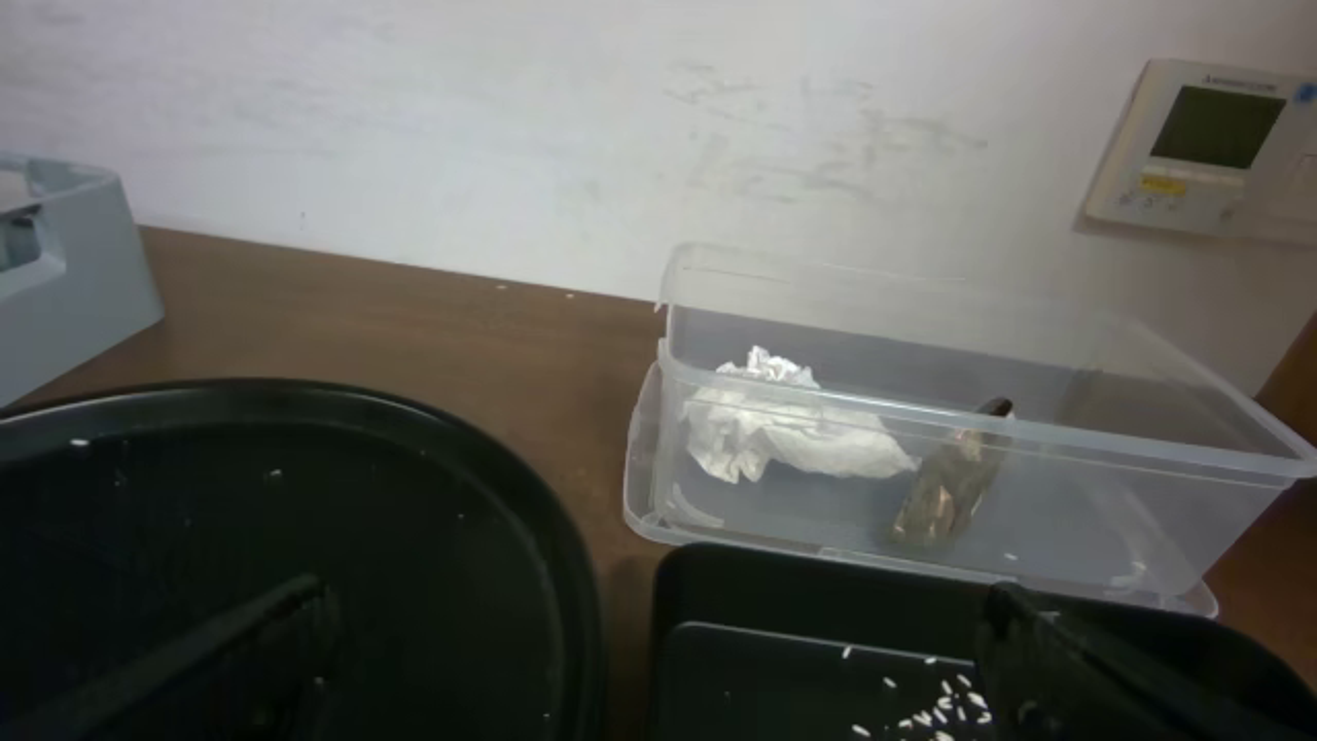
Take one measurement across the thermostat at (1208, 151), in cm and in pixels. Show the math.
Actual size: about 13.0 cm
Opposite edges: (1199, 233), (1219, 66)
Size in the image = sqrt((1219 - 1199)^2 + (233 - 66)^2) = 168 px
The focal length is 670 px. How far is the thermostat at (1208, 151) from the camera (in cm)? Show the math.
Depth = focal length * actual size / size in the image = 670 * 13.0 / 168 = 51.8 cm
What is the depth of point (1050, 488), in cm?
31.8
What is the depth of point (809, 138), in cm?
55.1
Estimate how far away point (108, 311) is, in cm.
43.8
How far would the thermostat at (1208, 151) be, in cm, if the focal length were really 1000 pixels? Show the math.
Depth = focal length * actual size / size in the image = 1000 * 13.0 / 168 = 77.4 cm
